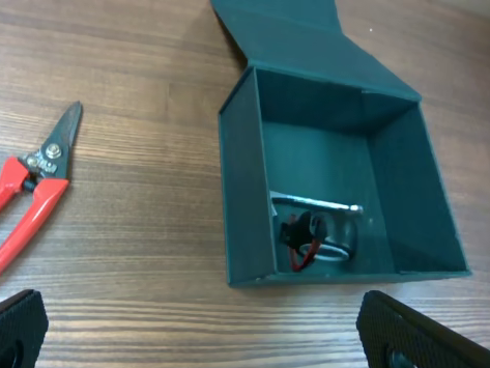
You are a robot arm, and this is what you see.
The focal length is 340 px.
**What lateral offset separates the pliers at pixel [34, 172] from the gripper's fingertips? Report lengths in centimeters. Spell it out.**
left by fourteen centimetres

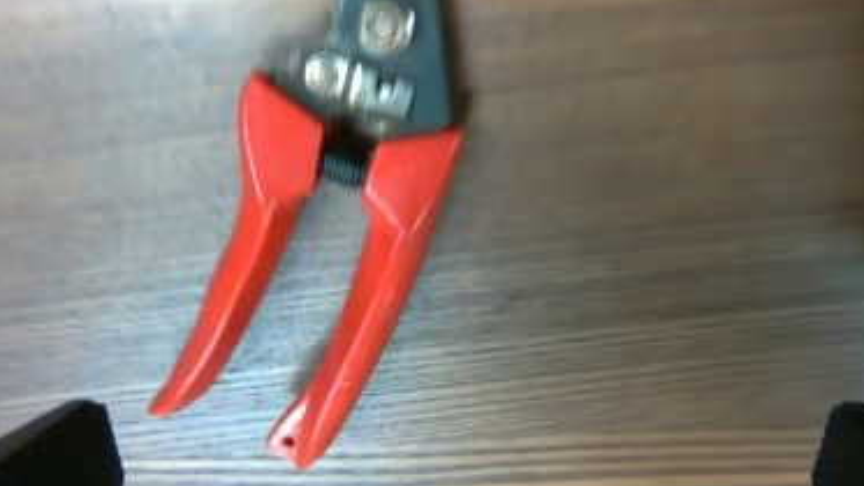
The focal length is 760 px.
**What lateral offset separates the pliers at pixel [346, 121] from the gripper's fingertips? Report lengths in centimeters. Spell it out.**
left by three centimetres

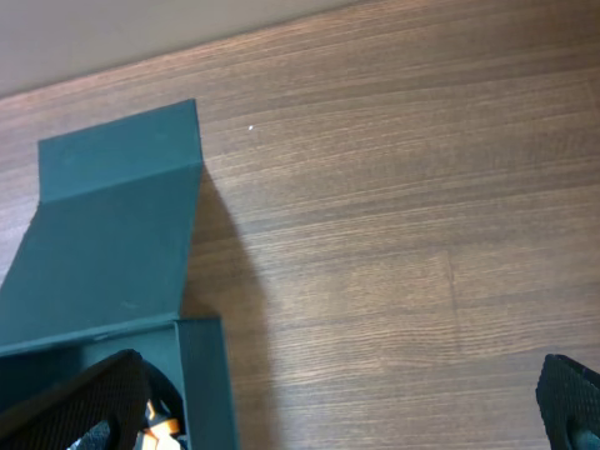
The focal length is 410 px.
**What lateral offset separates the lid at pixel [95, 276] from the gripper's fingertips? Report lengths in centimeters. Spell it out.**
left by twenty-three centimetres

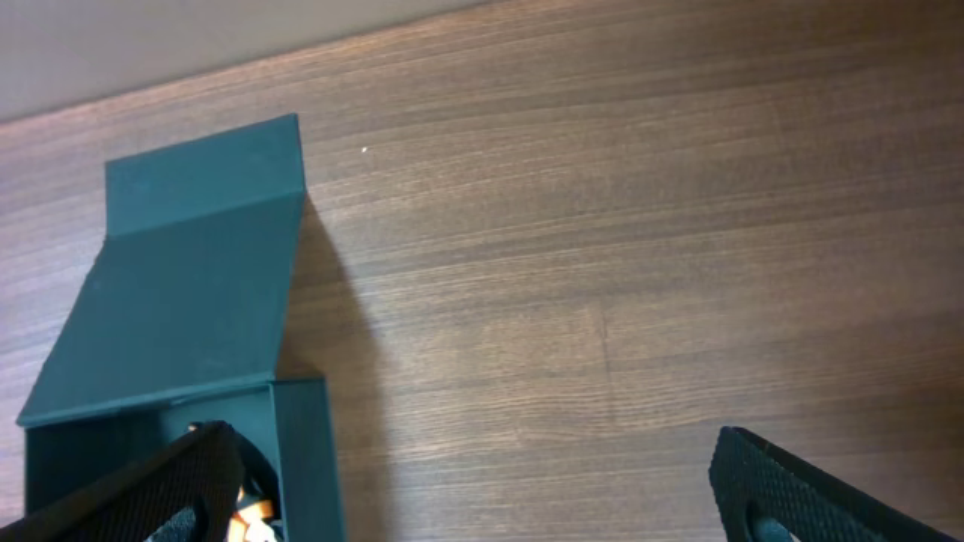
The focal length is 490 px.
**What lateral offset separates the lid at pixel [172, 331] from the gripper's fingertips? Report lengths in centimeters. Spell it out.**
left by twenty-three centimetres

